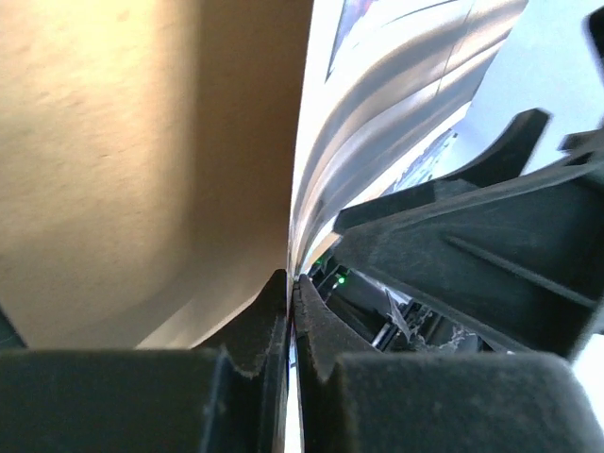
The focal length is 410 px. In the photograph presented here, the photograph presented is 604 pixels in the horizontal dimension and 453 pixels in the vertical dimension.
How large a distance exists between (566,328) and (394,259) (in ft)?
0.190

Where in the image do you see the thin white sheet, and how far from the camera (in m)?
(377, 113), 0.188 m

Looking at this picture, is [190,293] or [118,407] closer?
[118,407]

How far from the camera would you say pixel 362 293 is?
0.343 m

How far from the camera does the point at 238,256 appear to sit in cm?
14.8

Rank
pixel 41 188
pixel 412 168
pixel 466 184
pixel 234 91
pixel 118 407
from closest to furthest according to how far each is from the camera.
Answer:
1. pixel 118 407
2. pixel 41 188
3. pixel 234 91
4. pixel 466 184
5. pixel 412 168

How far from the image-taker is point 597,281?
126 millimetres

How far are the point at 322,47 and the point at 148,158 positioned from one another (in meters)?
0.058

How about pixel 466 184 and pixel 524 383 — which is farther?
pixel 466 184

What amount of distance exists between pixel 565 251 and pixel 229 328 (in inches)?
4.41

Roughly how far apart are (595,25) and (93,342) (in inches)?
9.53

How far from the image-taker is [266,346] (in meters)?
0.080

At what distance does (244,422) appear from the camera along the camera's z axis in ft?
0.166

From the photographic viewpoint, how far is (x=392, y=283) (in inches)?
5.62

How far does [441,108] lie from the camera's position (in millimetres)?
310

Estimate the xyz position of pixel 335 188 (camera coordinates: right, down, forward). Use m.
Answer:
(0.015, -0.017, 0.186)

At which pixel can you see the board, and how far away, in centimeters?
(93, 142), 6.6 centimeters

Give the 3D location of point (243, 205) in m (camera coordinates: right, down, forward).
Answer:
(-0.018, -0.007, 0.128)

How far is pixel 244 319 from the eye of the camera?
3.77 inches
